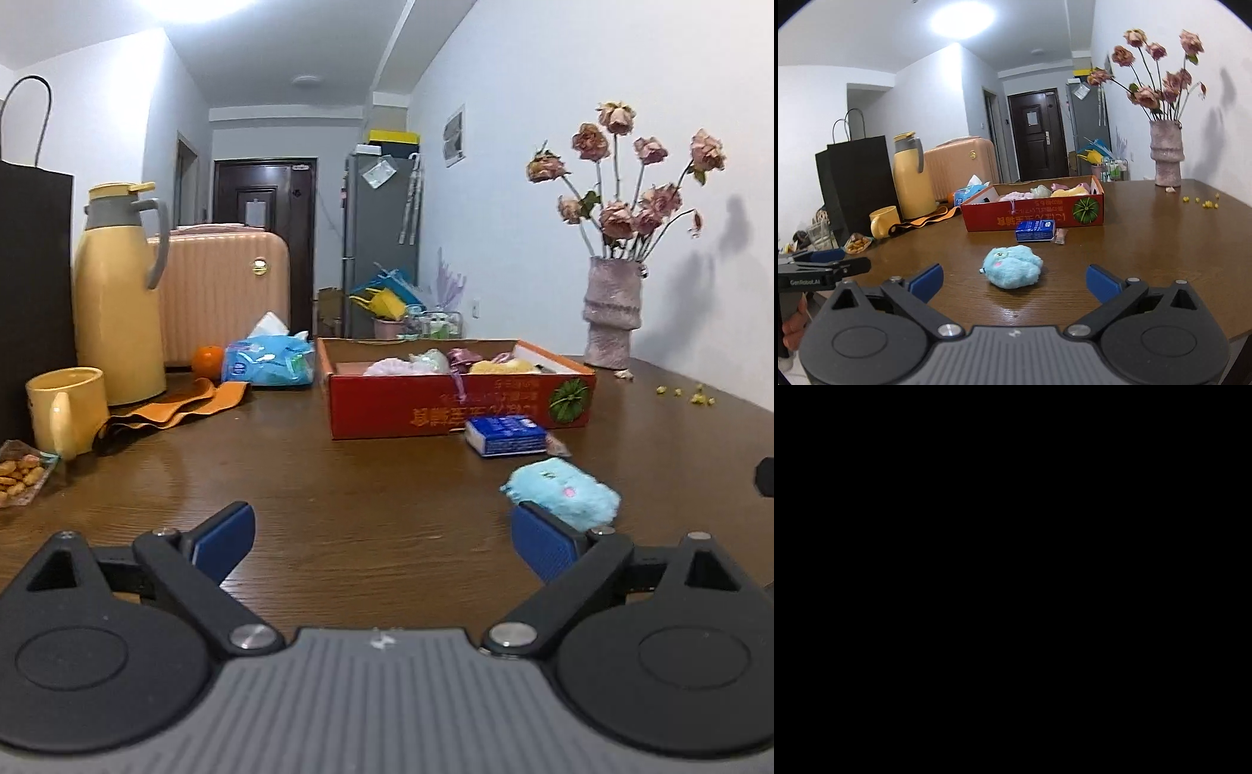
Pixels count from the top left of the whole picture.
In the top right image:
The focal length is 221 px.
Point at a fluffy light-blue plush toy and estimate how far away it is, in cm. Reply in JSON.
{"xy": [1012, 266], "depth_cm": 28.9}
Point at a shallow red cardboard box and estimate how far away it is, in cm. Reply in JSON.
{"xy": [1032, 217], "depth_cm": 47.7}
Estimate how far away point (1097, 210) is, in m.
0.439
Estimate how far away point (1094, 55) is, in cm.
257.4
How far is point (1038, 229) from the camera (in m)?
0.422
